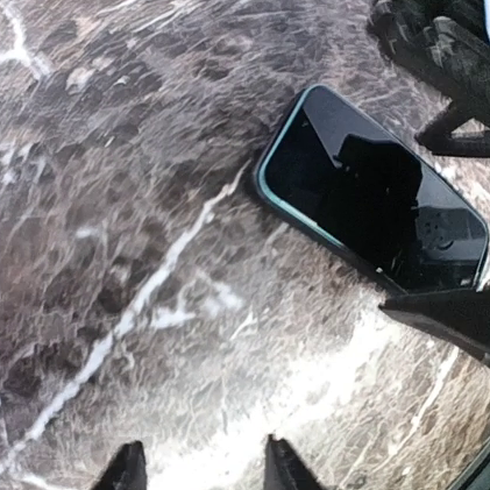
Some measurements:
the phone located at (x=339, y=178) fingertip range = 14.4 cm
